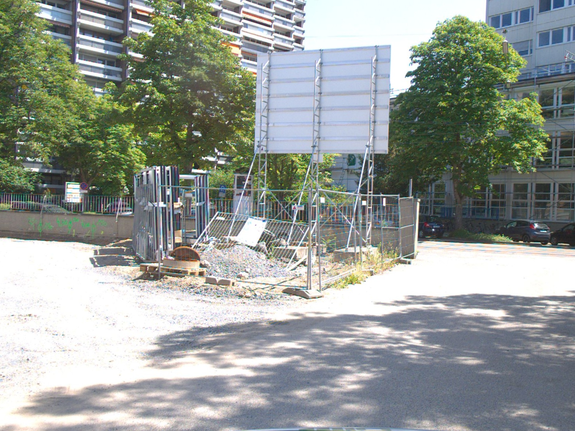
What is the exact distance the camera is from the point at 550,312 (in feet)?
30.8

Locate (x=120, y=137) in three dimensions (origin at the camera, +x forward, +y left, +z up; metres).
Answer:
(50.30, 14.28, 6.39)

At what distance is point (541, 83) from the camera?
4352 centimetres

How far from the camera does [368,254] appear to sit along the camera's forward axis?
17748 mm

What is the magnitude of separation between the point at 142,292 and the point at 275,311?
3079mm

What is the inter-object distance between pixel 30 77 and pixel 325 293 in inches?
1055

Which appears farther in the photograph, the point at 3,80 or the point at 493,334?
the point at 3,80

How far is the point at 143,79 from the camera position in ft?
86.8

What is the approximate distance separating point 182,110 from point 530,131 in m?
22.5

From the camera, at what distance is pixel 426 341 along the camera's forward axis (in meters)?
7.29

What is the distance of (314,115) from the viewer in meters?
20.0

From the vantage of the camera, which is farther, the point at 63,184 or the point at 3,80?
the point at 63,184

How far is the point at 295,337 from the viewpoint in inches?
291

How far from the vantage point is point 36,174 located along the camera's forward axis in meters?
63.4

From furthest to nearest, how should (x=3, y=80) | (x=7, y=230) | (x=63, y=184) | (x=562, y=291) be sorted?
(x=63, y=184)
(x=3, y=80)
(x=7, y=230)
(x=562, y=291)

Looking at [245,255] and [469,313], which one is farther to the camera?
[245,255]

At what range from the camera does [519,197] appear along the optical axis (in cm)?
4698

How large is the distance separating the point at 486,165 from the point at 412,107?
23.0ft

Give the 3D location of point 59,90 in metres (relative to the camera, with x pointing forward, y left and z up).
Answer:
(36.33, 14.01, 7.32)

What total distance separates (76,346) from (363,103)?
48.4 feet

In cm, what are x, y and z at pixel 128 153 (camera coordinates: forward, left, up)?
(5030, 1360, 503)

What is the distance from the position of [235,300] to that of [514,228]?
30.4 metres

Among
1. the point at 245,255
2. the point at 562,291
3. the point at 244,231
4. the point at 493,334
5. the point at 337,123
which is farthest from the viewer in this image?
the point at 337,123
